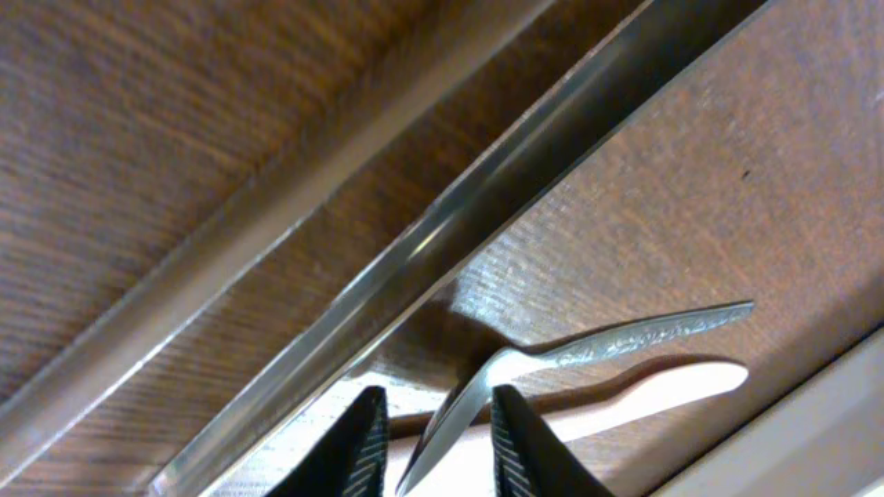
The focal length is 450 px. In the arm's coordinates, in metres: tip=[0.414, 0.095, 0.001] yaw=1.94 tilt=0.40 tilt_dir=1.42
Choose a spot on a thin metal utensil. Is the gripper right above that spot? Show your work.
Thin metal utensil: at (514, 361)
Going straight down, the gripper lands at: (422, 366)
Offset right in the image ≈ 0.024 m
Offset up in the image ≈ -0.007 m
Image right, in the arm's axes = (cos(yaw), sin(yaw)) = (cos(1.94), sin(1.94)) = (-0.361, 0.933)
Image up, in the arm's axes = (-sin(yaw), cos(yaw)) = (-0.933, -0.361)
Move = offset right × image right + offset up × image up = 0.024 × (-0.361, 0.933) + (-0.007) × (-0.933, -0.361) = (-0.002, 0.025) m
Target = tip + move = (0.414, 0.095) + (-0.002, 0.025) = (0.412, 0.120) m
Distance to move = √((-0.002)² + 0.025²) = 0.025 m
Lined up (within 0.02 m)? 0.025 ≥ 0.02, so no
